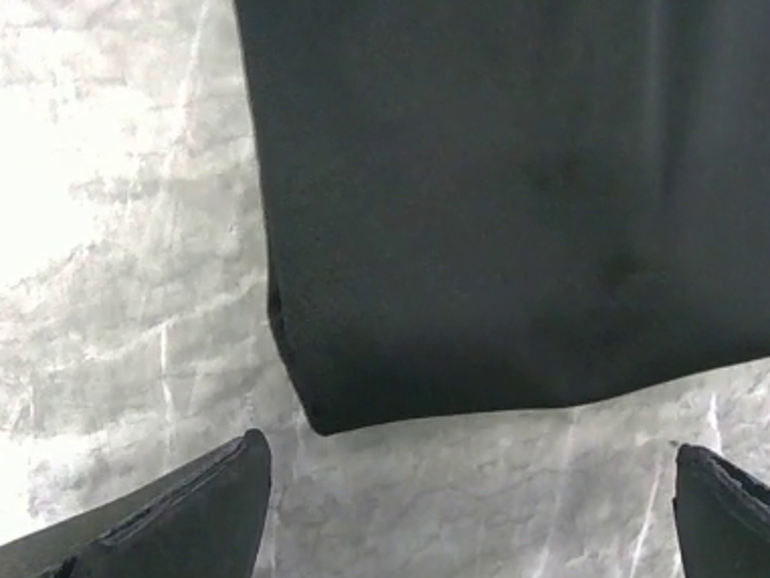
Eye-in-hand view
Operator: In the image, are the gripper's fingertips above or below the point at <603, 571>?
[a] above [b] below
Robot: [a]
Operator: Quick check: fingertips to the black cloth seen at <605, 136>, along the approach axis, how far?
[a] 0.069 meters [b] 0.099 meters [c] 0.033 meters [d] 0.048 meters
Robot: [b]
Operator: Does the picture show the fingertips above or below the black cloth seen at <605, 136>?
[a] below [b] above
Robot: [a]
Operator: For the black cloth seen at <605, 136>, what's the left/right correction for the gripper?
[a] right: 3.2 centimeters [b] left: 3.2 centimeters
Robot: [a]
